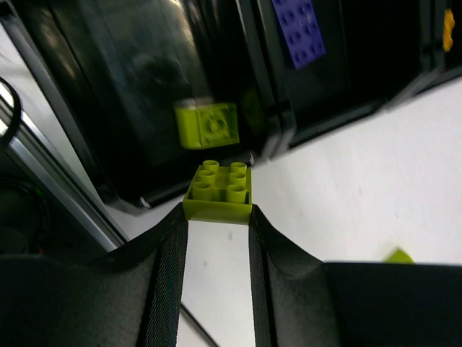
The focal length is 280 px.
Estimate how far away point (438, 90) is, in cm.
30.5
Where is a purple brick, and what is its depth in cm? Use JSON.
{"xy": [296, 14], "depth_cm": 22.4}
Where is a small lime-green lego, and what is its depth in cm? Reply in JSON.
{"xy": [219, 195], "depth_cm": 14.1}
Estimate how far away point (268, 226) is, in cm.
11.0
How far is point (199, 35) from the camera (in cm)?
21.8
